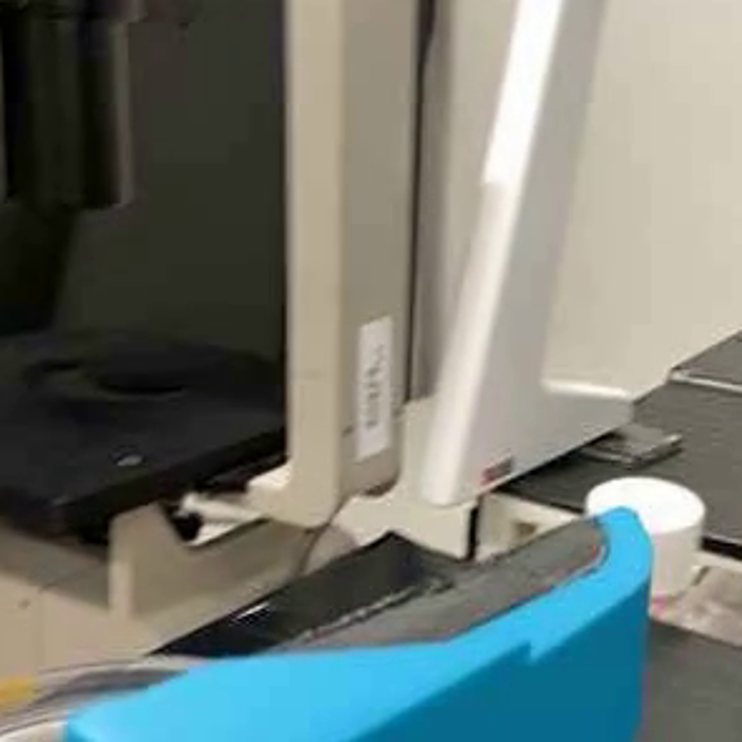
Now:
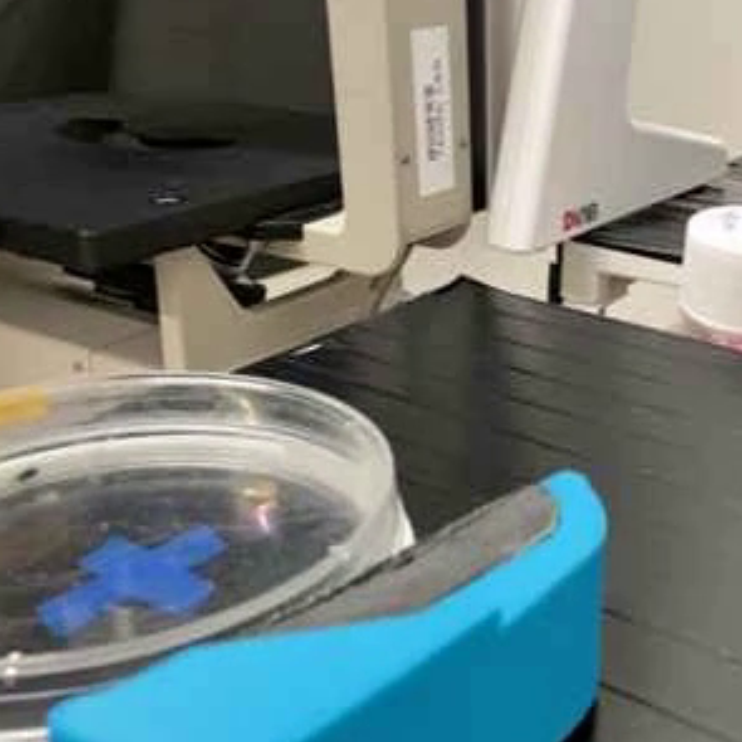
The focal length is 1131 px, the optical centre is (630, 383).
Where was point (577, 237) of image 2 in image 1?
[495, 489]
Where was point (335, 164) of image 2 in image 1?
[283, 428]
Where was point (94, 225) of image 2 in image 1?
[65, 492]
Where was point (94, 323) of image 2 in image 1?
[42, 558]
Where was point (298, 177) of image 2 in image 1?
[247, 434]
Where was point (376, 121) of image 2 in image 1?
[323, 400]
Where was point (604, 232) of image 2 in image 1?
[520, 482]
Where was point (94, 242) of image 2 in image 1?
[64, 508]
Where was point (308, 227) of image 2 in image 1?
[254, 482]
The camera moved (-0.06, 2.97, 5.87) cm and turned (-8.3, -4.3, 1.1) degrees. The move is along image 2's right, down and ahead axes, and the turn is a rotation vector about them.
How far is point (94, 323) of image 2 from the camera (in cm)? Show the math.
In image 1: (42, 558)
Lens distortion: small
With the camera's turn undone = (42, 558) rotated by (8.3, 4.3, -1.1) degrees = (154, 399)
Disparity in y = 399 - 323 = 76 px
Pixels from centre = 399 - 383 = 16 px
Depth = (focal length * move down - pixels from centre * move ahead) / disparity = (1131 * 2.97 - 16 * 5.87) / 76 = (3359.07 - 93.92) / 76 = 3265.15 / 76 = 43.0 cm
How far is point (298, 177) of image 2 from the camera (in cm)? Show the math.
In image 1: (247, 434)
Lens distortion: small
With the camera's turn undone = (247, 434) rotated by (8.3, 4.3, -1.1) degrees = (338, 277)
Disparity in y = 277 - 177 = 100 px
Pixels from centre = 277 - 383 = -106 px
Depth = (focal length * move down - pixels from centre * move ahead) / disparity = (1131 * 2.97 - (-106) * 5.87) / 100 = (3359.07 - (-622.22)) / 100 = 3981.29 / 100 = 39.8 cm
